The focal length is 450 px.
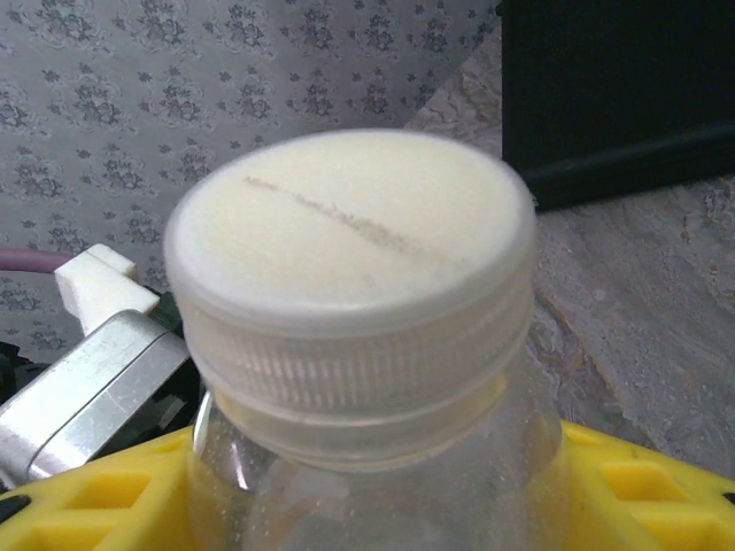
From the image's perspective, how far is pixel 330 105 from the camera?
2.008ft

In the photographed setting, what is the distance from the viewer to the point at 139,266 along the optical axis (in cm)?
64.3

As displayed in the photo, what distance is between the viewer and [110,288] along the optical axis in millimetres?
123

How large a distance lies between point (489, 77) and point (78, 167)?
0.513m

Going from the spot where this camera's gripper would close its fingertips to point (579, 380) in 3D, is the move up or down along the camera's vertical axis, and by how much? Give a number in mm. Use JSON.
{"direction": "down", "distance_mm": 54}

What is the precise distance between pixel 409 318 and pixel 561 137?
41.3cm

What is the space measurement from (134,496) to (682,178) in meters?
0.445

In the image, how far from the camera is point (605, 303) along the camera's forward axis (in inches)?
15.42

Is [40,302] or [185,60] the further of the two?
[40,302]

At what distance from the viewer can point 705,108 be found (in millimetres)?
341

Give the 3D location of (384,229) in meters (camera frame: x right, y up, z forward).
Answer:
(0.002, 0.006, 0.059)

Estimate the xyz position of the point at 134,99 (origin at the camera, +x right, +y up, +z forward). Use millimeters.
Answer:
(-265, 200, 503)

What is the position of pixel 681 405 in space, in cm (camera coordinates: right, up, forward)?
(23.6, -9.8, 33.5)

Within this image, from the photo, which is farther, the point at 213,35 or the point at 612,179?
the point at 213,35

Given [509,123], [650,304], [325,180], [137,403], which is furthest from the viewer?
[509,123]

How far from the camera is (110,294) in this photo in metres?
0.122

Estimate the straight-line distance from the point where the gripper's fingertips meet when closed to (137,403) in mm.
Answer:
55

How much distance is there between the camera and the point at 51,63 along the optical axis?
45.0cm

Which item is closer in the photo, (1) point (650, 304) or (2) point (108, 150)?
(1) point (650, 304)

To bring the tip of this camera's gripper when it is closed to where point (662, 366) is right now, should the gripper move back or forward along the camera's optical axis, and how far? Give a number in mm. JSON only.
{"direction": "forward", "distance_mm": 258}

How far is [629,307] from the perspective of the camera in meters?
0.380

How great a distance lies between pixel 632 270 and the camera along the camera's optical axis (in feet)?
1.277

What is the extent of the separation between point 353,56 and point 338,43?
0.092ft

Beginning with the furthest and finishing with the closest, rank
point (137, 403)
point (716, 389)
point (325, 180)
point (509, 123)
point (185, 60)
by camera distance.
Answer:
point (185, 60), point (509, 123), point (716, 389), point (137, 403), point (325, 180)

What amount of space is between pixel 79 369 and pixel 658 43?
0.479 metres

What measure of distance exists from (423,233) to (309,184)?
19 millimetres

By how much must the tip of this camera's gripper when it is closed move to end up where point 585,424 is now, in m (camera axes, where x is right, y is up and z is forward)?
(0.177, -0.087, 0.273)
